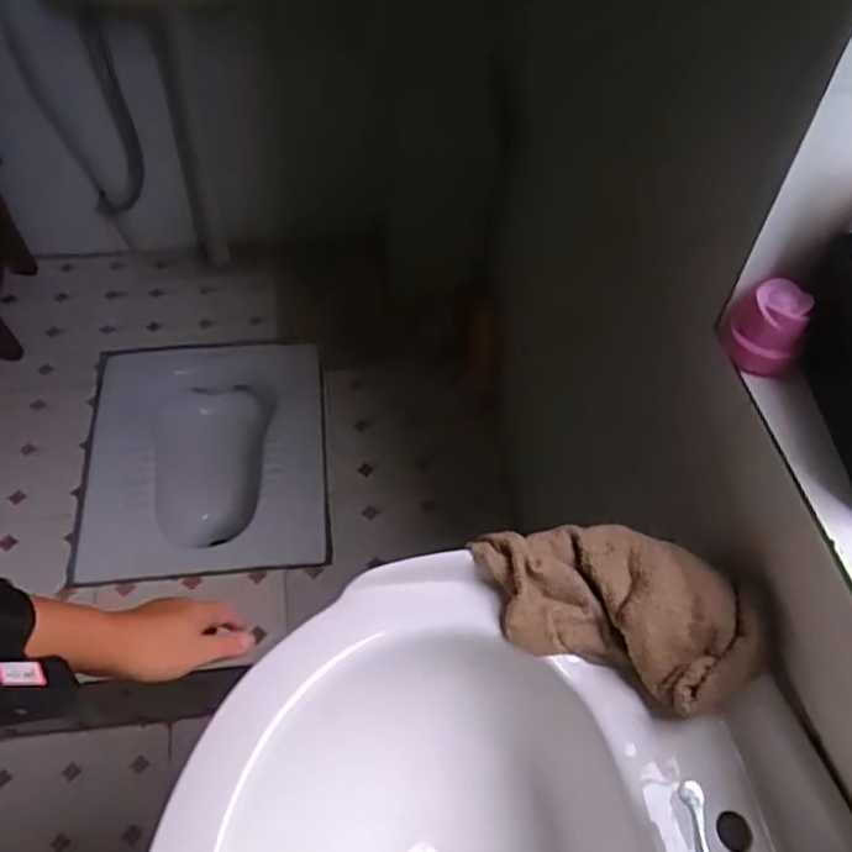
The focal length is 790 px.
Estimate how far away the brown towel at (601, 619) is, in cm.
62.1
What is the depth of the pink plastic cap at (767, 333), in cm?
61.4
